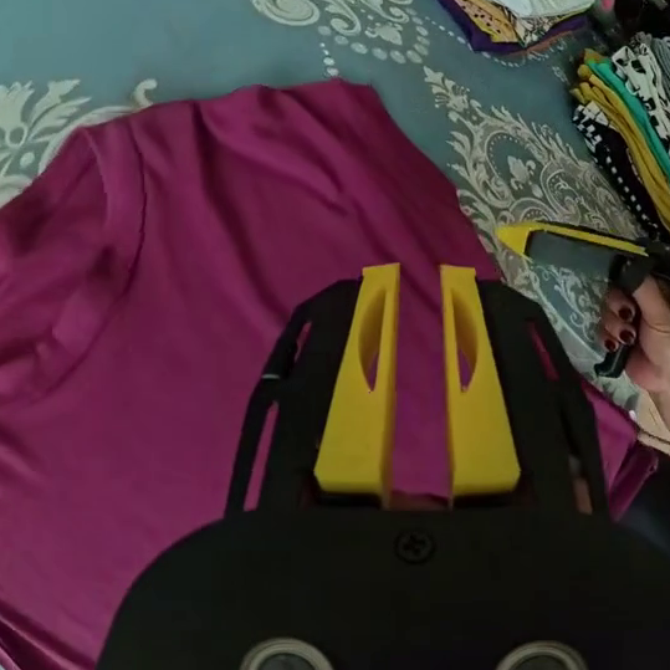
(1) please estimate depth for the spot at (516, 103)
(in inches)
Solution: About 21.0 in
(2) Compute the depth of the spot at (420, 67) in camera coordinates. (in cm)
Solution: About 46.8 cm
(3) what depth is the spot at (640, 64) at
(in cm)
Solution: About 39.7 cm
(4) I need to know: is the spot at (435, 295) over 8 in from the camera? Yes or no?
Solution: Yes
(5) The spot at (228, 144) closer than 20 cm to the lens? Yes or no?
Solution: No
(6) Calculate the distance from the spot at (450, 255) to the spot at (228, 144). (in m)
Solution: About 0.307 m
